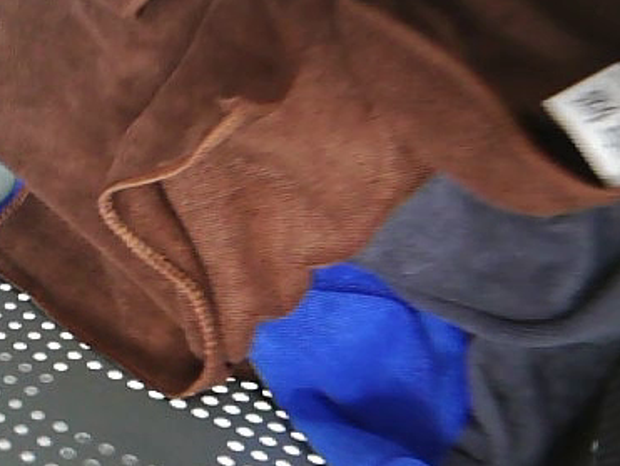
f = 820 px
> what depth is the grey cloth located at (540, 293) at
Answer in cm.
28.4
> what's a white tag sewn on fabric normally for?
showing care or brand info
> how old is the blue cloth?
can't tell from a photo
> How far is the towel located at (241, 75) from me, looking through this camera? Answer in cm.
28.0
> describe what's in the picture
A pile of brown, blue and dark grey cloths, with a white tag at the right, lies over a dark surface dotted with holes.
